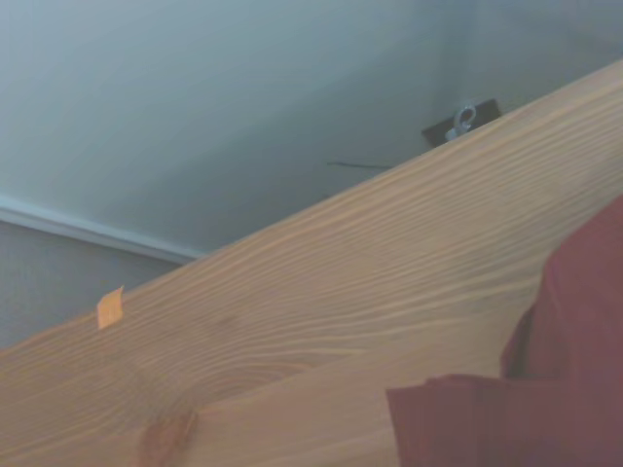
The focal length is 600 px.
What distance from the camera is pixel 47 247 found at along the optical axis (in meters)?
0.946

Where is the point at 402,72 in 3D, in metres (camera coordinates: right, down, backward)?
(0.120, -0.214, -0.780)

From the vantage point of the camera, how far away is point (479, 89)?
85.2 centimetres

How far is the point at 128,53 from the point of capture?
25.86 inches

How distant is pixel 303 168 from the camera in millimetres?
951

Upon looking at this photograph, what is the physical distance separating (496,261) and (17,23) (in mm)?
531

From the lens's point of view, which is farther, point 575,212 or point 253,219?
point 253,219

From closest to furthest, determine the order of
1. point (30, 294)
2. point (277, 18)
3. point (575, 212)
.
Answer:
1. point (575, 212)
2. point (277, 18)
3. point (30, 294)

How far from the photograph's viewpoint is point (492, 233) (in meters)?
0.286

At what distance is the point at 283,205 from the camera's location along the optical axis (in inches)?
41.59

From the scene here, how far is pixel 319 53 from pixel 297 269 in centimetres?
45.0

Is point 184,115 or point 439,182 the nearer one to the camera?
point 439,182

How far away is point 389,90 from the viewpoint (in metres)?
0.812

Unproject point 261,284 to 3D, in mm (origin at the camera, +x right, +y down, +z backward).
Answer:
(-28, 28, -342)

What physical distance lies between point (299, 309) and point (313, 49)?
46.1cm

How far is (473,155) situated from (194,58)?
466 millimetres

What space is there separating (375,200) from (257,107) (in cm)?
49.8

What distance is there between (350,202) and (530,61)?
607 millimetres

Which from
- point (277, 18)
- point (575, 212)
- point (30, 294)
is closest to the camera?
point (575, 212)

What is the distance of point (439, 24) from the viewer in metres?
0.715

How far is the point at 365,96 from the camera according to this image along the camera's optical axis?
2.661ft

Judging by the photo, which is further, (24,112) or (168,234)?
(168,234)

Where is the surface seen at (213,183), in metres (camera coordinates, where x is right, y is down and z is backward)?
(-0.150, -0.083, -0.933)
